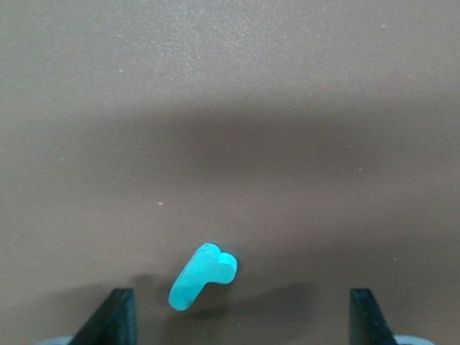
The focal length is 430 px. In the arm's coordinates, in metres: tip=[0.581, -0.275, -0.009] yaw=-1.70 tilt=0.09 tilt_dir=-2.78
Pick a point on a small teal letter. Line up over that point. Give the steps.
Small teal letter: pixel (202, 275)
Where the gripper would land: (242, 302)
Offset right in the image: about -0.014 m
Offset up in the image: about 0.015 m
Image right, in the arm's axes = (cos(yaw), sin(yaw)) = (cos(-1.70), sin(-1.70)) = (-0.129, -0.992)
Image up, in the arm's axes = (-sin(yaw), cos(yaw)) = (0.992, -0.129)
Move = offset right * image right + offset up * image up = -0.014 * (-0.129, -0.992) + 0.015 * (0.992, -0.129) = (0.017, 0.012) m
New position = tip + move = (0.581, -0.275) + (0.017, 0.012) = (0.598, -0.263) m
Distance to move = sqrt(0.017^2 + 0.012^2) = 0.021 m
Lined up before the move (within 0.02 m)? 0.021 >= 0.02, so no
